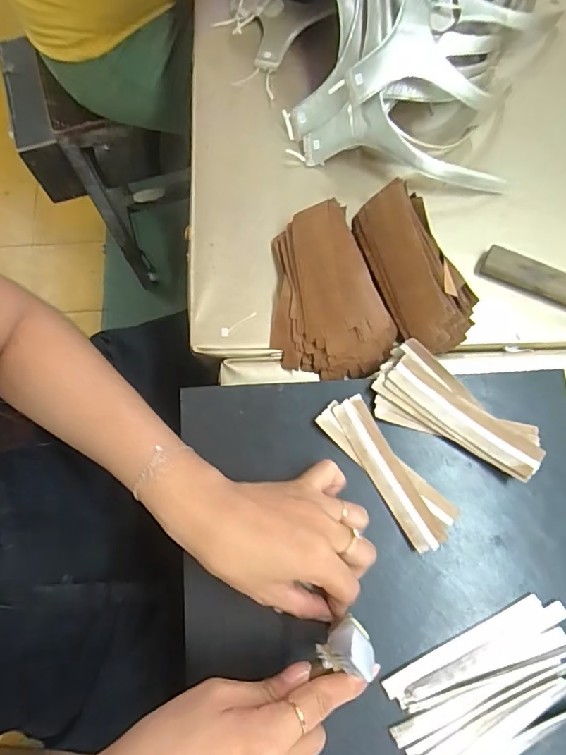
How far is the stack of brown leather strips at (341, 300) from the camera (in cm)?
37.2
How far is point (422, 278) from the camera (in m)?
0.344
